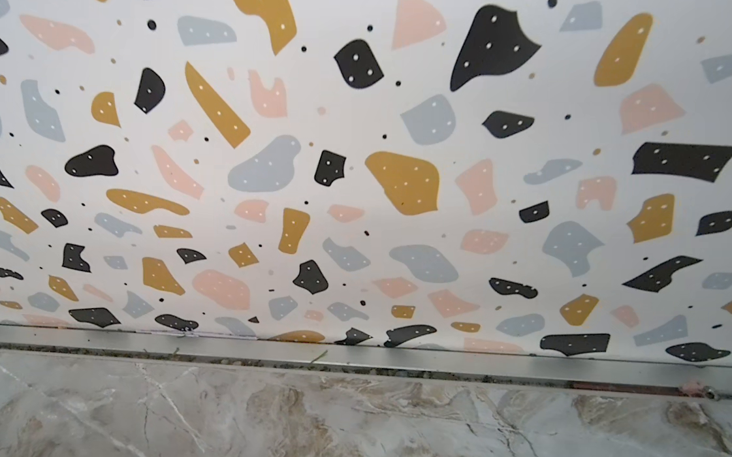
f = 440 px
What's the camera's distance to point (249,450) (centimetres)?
~36.5 cm
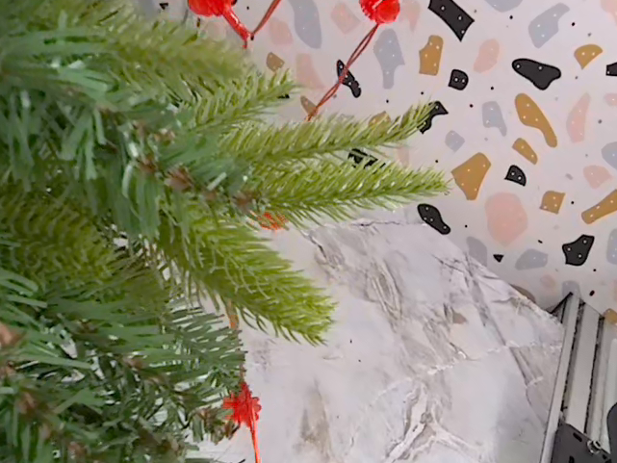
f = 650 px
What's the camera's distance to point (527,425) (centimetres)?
~57.9 cm
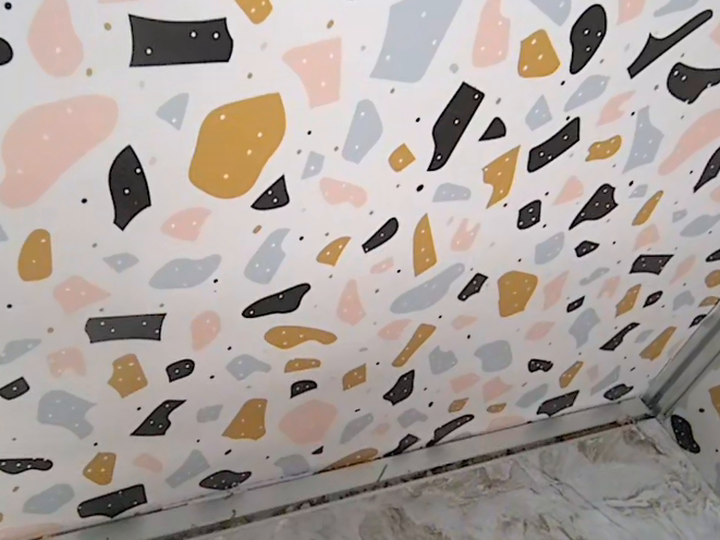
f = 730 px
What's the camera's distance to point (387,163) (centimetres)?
~48.1 cm
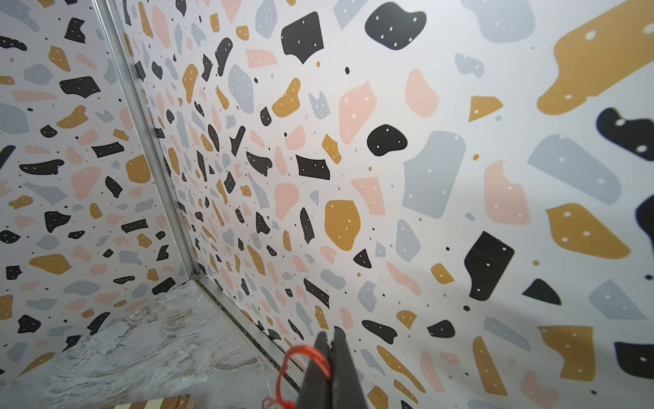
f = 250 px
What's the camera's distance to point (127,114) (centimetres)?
~58.9 cm
